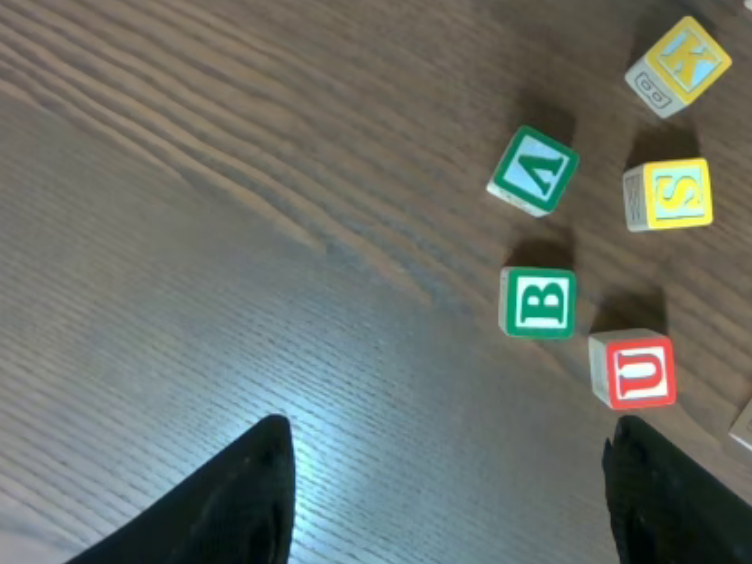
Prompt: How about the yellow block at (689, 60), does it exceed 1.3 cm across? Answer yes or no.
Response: yes

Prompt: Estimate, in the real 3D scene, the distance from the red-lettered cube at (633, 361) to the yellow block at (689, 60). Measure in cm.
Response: 13.7 cm or so.

